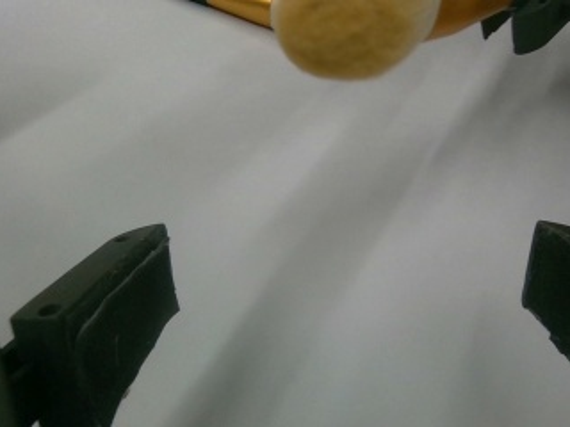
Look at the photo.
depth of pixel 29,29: 9.1 inches
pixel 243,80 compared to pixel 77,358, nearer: pixel 77,358
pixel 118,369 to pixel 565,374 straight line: 6.9 inches
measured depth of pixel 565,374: 6.1 inches
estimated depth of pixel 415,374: 5.9 inches
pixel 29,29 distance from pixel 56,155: 3.9 inches
